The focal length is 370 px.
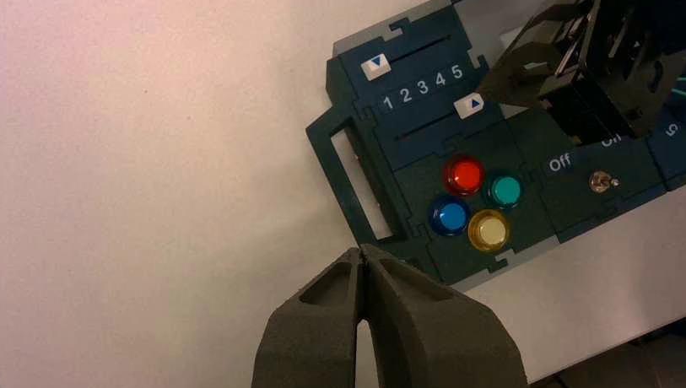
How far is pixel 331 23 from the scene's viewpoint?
1.207 ft

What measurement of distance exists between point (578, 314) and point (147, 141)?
47.4cm

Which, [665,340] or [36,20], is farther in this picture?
[665,340]

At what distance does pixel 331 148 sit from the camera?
28.1 centimetres

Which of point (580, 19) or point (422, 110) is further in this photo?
point (422, 110)

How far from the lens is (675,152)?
294mm

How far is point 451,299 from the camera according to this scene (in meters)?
0.09

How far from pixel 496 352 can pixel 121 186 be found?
380 mm

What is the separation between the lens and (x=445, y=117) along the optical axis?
0.940ft

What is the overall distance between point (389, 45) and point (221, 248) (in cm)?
24.3

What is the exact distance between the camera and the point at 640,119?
0.528 ft

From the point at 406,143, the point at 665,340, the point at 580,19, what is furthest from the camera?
the point at 665,340

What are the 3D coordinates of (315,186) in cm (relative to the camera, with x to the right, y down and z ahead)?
(-2.8, -0.7, 36.7)

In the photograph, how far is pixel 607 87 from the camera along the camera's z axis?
15.2cm

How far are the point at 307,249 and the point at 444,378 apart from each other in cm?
30.3

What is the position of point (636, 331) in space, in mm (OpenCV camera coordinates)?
(309, 145, 385)

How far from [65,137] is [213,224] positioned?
16.9 cm

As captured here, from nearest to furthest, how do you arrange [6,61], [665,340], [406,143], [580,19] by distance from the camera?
[580,19] < [406,143] < [6,61] < [665,340]

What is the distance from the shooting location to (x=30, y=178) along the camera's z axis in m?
0.35

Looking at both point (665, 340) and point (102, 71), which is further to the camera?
point (665, 340)

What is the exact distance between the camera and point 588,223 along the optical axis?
29.3 centimetres

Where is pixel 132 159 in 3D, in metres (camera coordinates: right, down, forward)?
(-0.208, -0.034, 0.356)

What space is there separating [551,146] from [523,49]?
112 millimetres
